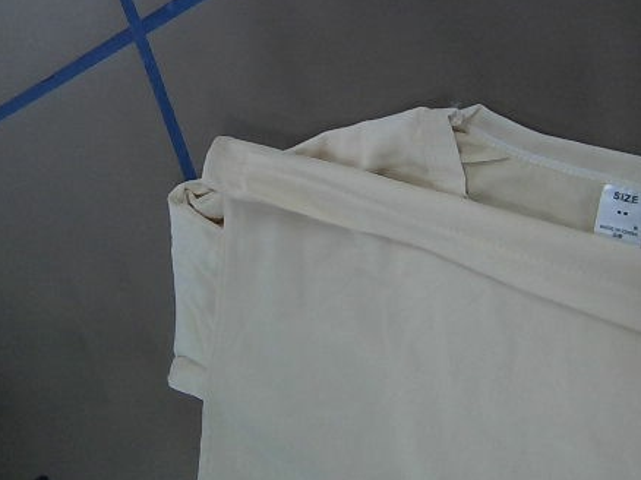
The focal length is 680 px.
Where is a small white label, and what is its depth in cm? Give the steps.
Location: (621, 217)
Opposite edges: (616, 239), (629, 190)
Span in the image = sqrt((629 - 616)^2 + (239 - 190)^2) = 51 px
Actual span: about 2.3 cm
Distance = focal length * actual span / span in the image = 680 * 2.3 / 51 = 30.7 cm
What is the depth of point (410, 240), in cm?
34.8
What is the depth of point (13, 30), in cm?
48.4
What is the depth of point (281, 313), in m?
0.400
